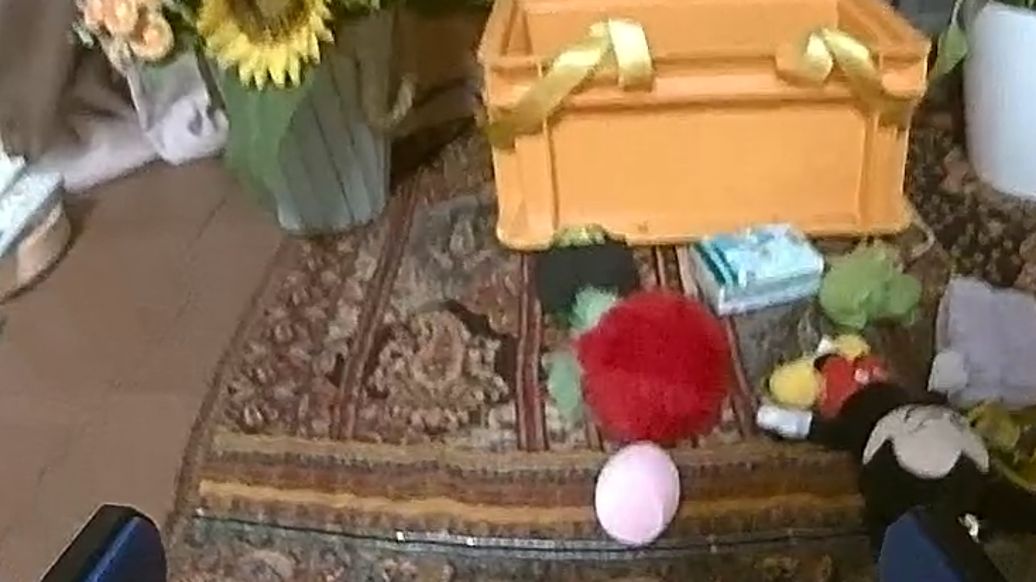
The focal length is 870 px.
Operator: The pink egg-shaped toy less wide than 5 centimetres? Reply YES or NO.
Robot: YES
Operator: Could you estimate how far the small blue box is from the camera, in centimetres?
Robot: The range from the camera to the small blue box is 51.3 centimetres.
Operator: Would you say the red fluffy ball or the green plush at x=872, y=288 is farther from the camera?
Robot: Comparing the red fluffy ball with the green plush at x=872, y=288, the object at greater depth is the green plush.
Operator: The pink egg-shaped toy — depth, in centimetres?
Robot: The distance between the lens and the pink egg-shaped toy is 36.8 centimetres.
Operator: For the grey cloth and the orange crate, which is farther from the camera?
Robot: Given the grey cloth and the orange crate, the farther one from the lens is the orange crate.
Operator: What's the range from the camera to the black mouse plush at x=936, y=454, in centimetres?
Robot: From the lens, the black mouse plush at x=936, y=454 is about 33.3 centimetres away.
